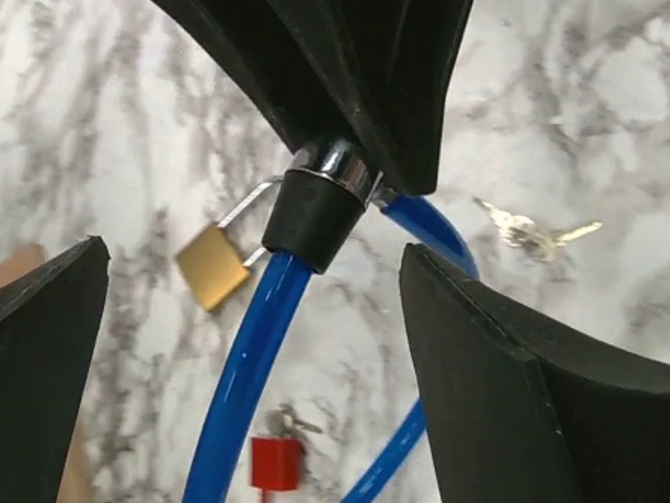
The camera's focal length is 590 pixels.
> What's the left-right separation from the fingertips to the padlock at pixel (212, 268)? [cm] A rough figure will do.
4 cm to the left
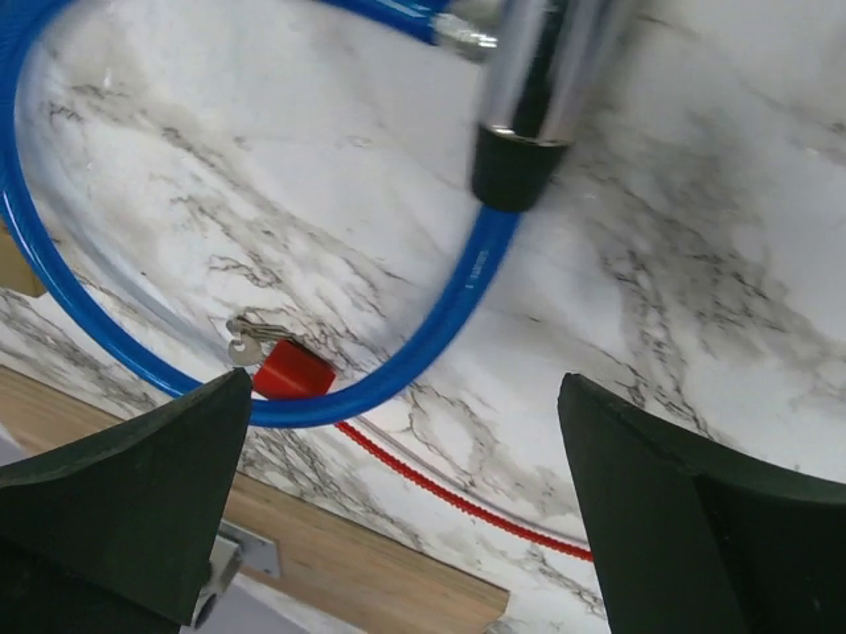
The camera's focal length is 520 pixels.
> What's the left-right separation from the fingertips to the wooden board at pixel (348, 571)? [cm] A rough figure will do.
5 cm to the left
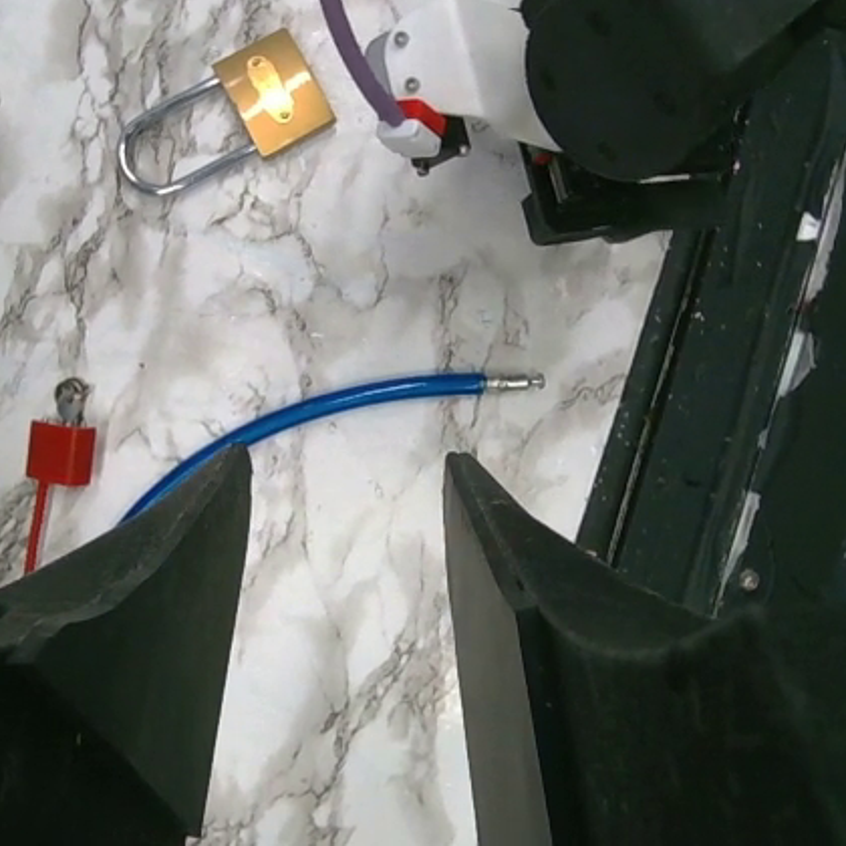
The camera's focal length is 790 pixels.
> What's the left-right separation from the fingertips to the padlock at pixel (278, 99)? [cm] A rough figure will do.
5 cm to the left
